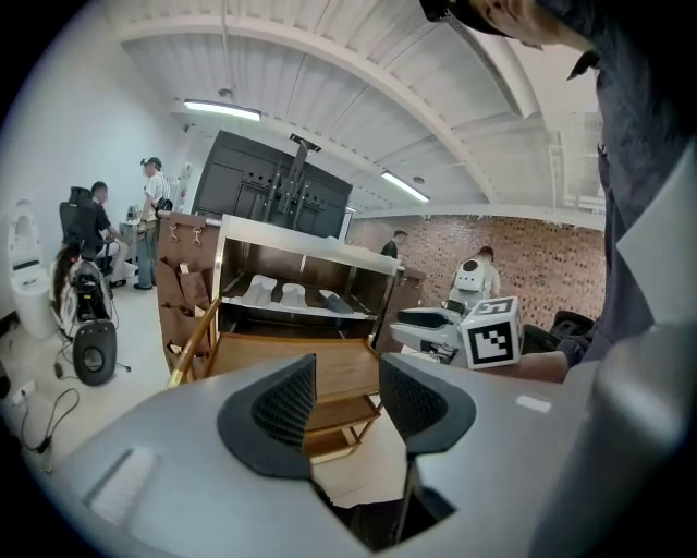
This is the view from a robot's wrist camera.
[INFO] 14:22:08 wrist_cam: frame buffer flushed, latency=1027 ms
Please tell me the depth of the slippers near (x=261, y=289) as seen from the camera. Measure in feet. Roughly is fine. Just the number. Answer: 2
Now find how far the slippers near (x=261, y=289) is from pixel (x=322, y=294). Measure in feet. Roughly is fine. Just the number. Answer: 1
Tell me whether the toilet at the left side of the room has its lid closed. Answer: No, its lid is raised.
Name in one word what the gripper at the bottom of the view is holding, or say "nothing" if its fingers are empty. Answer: Nothing
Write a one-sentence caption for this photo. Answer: A fisheye view past a gripper's black fingers shows a wooden cart and a metal-topped cabinet in a bright room where several people are working.
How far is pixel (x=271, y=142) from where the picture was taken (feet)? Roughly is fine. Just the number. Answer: 9
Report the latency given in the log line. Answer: 1027 ms
